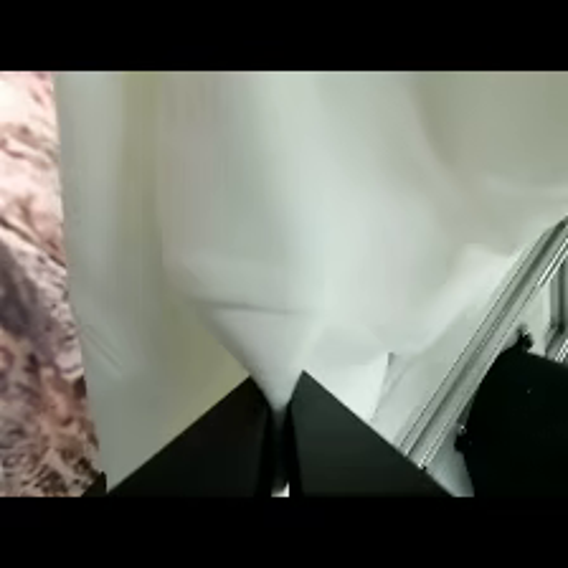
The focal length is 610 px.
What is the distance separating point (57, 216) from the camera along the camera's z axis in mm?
172

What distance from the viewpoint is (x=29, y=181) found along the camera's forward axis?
0.16m

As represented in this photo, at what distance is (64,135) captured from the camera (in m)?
0.17

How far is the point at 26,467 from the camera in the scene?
0.19m

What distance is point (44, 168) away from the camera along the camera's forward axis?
165 mm

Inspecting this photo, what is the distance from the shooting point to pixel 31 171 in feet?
0.53

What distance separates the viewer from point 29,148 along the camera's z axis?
161mm

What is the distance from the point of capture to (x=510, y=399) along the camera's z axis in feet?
1.34
